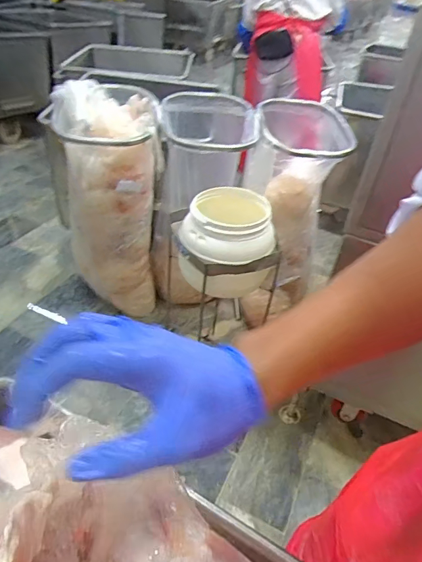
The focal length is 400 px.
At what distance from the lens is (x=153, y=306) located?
170.2cm

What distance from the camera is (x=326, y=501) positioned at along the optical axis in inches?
47.15

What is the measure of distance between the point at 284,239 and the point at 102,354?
53.39 inches

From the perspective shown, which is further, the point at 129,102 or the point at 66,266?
the point at 66,266

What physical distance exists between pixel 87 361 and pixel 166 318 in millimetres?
1532

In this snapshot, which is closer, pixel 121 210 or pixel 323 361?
pixel 323 361

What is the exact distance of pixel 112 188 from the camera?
1.259m

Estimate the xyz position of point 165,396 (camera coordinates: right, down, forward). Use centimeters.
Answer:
(-2.6, 6.6, 23.0)

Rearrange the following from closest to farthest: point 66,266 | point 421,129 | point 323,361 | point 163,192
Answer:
1. point 323,361
2. point 421,129
3. point 163,192
4. point 66,266

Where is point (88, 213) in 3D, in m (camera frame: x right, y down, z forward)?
(-0.397, -0.221, 1.305)

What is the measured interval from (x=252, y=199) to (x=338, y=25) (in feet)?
5.259

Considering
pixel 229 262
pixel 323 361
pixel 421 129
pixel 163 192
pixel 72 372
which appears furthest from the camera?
pixel 163 192

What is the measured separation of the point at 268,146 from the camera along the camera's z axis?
124.3 cm

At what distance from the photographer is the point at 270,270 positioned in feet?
3.649

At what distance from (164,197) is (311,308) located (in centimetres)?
137.2

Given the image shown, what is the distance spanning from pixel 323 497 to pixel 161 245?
1106 mm

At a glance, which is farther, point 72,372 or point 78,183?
point 78,183

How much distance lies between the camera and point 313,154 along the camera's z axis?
1221 mm

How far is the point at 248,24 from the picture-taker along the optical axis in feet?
7.126

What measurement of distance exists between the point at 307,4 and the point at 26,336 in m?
2.016

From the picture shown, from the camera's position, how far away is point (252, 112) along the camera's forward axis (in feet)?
4.352

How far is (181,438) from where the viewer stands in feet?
0.751

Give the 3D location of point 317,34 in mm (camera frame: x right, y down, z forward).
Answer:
(546, -1261, 2057)
